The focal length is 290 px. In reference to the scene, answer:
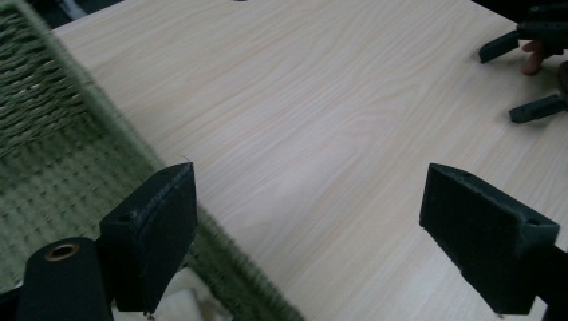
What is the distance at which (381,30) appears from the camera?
388mm

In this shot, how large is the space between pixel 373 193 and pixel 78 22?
41.3 cm

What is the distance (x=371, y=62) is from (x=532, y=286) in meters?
0.331

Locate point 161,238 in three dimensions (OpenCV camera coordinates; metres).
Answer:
(-0.031, 0.020, 0.073)

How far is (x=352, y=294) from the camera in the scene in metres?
0.226

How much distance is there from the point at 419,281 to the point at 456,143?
0.150m

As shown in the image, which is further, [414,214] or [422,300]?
[414,214]

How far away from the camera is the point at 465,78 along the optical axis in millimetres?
348

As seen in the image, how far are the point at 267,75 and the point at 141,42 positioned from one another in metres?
0.164

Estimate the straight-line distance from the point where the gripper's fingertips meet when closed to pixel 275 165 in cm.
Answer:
16.6

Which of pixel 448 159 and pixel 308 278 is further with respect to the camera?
pixel 448 159

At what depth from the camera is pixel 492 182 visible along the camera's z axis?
279 millimetres

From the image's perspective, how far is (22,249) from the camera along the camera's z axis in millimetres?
228

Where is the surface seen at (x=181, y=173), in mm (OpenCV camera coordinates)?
(-30, 4, 86)

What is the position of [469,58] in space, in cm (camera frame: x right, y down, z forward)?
(23.6, -13.1, 36.7)

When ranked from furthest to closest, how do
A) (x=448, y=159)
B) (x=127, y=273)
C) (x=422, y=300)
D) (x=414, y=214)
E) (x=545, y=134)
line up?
1. (x=545, y=134)
2. (x=448, y=159)
3. (x=414, y=214)
4. (x=422, y=300)
5. (x=127, y=273)

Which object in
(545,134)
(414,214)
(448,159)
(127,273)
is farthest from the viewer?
(545,134)

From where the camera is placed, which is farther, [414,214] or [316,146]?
[316,146]

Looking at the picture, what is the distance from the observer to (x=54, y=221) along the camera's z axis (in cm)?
23.9

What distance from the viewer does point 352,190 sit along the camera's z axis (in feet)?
0.882

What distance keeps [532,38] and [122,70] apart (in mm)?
467

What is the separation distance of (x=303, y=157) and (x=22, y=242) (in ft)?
0.801

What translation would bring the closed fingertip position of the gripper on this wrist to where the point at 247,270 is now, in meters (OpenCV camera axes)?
(-0.024, 0.037, 0.003)

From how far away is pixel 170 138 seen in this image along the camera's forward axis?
0.944ft

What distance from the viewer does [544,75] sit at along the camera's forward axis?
0.357 meters

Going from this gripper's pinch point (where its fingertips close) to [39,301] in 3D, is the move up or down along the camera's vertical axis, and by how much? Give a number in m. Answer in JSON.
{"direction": "down", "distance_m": 0.016}

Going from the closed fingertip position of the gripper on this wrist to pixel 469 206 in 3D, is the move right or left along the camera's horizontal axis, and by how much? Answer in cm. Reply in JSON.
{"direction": "right", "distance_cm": 4.0}
